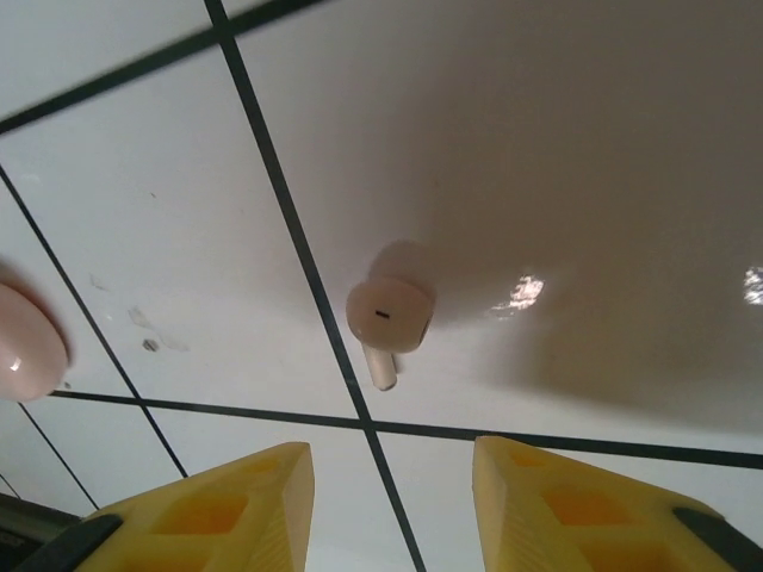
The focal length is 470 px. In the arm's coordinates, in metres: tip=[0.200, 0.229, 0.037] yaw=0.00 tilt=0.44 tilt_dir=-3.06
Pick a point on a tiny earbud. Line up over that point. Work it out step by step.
Tiny earbud: pixel (388, 310)
Spot straight below the gripper: (435, 386)
Error right in the image ≈ -0.009 m
Error up in the image ≈ 0.023 m
Image right, in the arm's axes = (cos(yaw), sin(yaw)) = (cos(0.00), sin(0.00)) = (1.000, 0.000)
Image up, in the arm's axes = (-sin(yaw), cos(yaw)) = (0.000, 1.000)
Move = error right × image right + error up × image up = -0.009 × (1.000, 0.000) + 0.023 × (0.000, 1.000) = (-0.009, 0.023) m
New position = tip + move = (0.200, 0.229) + (-0.009, 0.023) = (0.191, 0.252) m
Distance to move = √((-0.009)² + 0.023²) = 0.025 m
Already lined up (within 0.02 m)? 0.025 ≥ 0.02, so no
